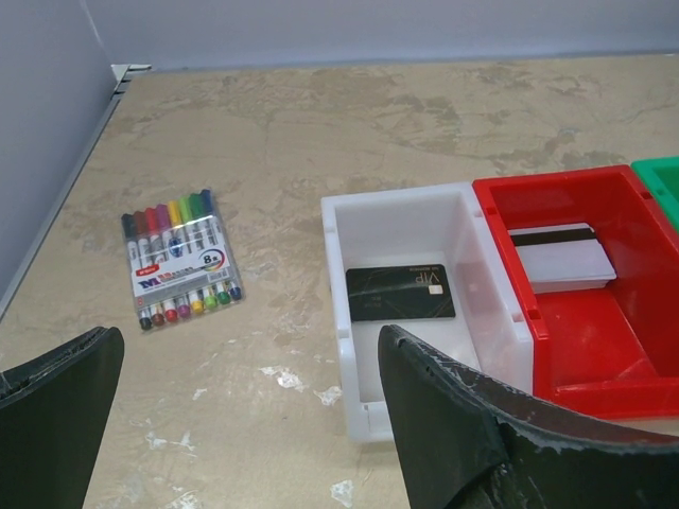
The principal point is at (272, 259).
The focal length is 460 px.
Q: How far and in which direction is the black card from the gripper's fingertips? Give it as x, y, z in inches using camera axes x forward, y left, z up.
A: 9.7, -4.5, -0.2
